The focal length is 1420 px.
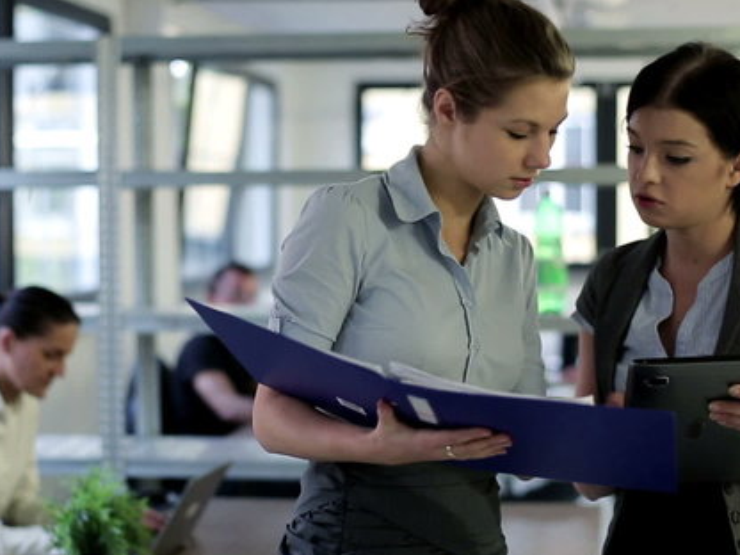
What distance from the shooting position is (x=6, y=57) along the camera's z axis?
384 centimetres

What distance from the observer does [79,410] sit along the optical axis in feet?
19.9

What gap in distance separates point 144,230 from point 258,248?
230 inches

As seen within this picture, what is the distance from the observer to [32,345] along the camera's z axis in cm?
315

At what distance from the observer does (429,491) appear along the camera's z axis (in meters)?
1.50

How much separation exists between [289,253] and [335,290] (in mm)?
67

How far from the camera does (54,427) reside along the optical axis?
583cm

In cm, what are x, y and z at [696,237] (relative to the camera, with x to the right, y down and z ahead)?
(40, -5, 174)

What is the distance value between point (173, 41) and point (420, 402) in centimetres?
259

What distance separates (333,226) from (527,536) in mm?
1579

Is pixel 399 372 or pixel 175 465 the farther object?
pixel 175 465

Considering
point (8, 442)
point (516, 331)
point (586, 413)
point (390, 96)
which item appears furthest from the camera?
point (390, 96)

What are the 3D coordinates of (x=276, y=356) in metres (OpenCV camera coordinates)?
(-0.09, 0.08, 1.41)

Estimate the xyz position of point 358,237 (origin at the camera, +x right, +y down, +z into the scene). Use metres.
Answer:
(-0.01, -0.04, 1.48)

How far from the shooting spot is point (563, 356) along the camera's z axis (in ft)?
29.0

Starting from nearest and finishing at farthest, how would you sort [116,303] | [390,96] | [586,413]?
1. [586,413]
2. [116,303]
3. [390,96]

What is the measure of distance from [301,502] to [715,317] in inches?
21.8

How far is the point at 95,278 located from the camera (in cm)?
661

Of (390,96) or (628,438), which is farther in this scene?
(390,96)

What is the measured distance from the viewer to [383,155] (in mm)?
10282

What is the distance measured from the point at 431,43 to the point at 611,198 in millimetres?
8634

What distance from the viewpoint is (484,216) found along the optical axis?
62.2 inches

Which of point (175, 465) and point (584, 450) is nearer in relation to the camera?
point (584, 450)
